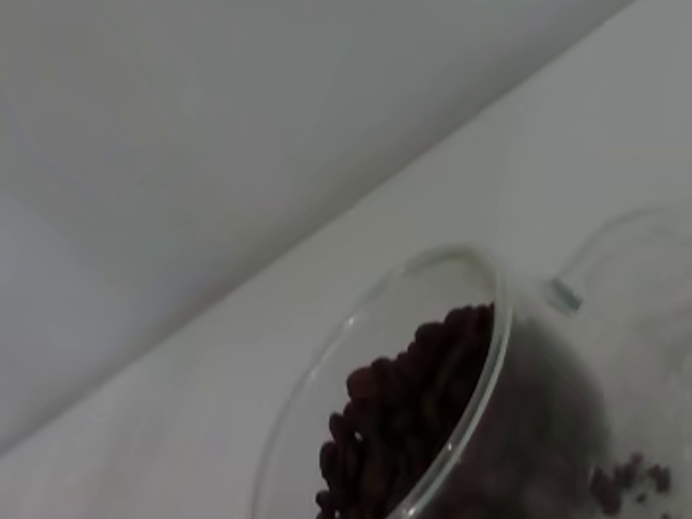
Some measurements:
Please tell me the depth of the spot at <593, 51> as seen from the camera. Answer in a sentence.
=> The distance from the camera to the spot at <593, 51> comes out to 44 cm.
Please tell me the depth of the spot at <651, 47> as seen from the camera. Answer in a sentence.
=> The distance from the camera to the spot at <651, 47> comes out to 41 cm.
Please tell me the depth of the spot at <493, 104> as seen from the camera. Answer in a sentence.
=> The distance from the camera to the spot at <493, 104> comes out to 49 cm.
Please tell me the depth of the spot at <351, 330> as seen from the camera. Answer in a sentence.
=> The distance from the camera to the spot at <351, 330> comes out to 29 cm.
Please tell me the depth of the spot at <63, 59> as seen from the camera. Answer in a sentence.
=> The distance from the camera to the spot at <63, 59> comes out to 54 cm.
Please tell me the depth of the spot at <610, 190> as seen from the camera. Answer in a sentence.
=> The distance from the camera to the spot at <610, 190> comes out to 38 cm.
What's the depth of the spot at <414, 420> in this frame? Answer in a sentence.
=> The spot at <414, 420> lies at roughly 27 cm from the camera.
